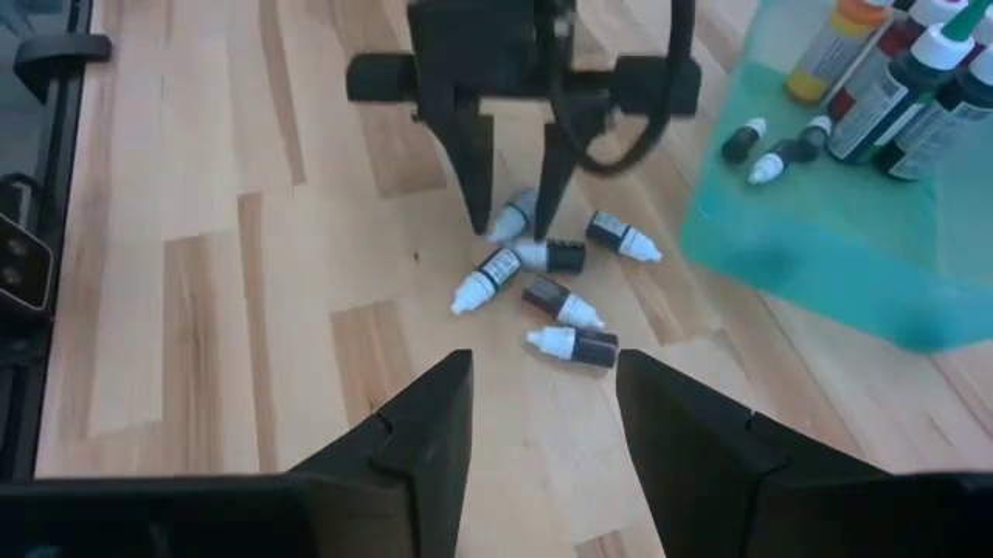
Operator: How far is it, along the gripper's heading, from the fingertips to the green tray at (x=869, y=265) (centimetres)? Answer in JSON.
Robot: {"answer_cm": 15.0}
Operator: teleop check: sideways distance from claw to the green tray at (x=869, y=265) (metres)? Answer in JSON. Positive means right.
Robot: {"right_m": 0.183}
